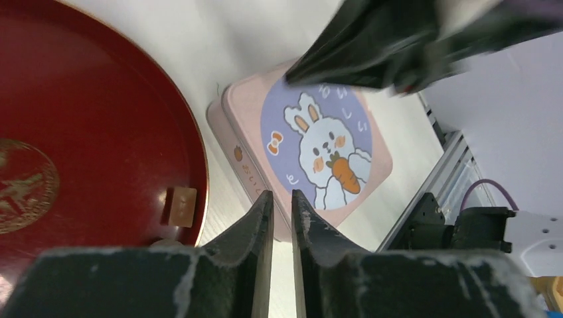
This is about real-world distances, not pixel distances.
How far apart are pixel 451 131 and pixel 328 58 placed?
56.5 cm

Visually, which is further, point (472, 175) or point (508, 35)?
point (472, 175)

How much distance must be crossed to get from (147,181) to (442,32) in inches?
9.97

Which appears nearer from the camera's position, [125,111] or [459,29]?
[459,29]

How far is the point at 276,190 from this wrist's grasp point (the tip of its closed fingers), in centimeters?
12.7

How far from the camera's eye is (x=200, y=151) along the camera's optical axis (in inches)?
10.83

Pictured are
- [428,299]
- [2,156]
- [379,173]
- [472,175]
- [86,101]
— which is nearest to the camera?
[428,299]

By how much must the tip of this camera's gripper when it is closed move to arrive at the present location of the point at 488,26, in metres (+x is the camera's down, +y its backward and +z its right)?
(-0.089, -0.001, 0.109)

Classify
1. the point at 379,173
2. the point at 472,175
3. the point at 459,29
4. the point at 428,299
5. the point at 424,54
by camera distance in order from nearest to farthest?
the point at 428,299 < the point at 459,29 < the point at 424,54 < the point at 379,173 < the point at 472,175

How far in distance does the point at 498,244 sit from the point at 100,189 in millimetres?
430

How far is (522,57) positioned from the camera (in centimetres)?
49.3

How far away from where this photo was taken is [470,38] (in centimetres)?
15.5

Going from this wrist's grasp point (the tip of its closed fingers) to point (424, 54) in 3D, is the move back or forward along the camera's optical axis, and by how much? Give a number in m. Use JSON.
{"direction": "forward", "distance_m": 0.021}

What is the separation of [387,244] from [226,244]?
0.41 m

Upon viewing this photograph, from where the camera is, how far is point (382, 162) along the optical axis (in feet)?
1.21

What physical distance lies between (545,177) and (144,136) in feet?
2.38

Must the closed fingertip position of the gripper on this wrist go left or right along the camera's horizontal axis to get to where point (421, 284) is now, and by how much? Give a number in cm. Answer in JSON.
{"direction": "right", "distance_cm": 1.7}

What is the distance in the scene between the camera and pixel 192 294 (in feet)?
0.10

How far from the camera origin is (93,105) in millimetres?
250

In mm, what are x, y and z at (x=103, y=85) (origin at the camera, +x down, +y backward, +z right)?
(-68, -257, -165)

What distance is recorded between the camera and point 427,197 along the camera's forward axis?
0.51 meters

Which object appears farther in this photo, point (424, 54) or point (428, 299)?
point (424, 54)

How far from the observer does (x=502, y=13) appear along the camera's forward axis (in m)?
0.14

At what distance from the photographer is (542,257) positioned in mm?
309

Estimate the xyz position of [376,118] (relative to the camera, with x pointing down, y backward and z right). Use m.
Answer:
(-0.068, -0.472, 0.149)

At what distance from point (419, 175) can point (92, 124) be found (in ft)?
1.63

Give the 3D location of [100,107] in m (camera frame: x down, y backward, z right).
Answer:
(-0.047, -0.253, -0.165)
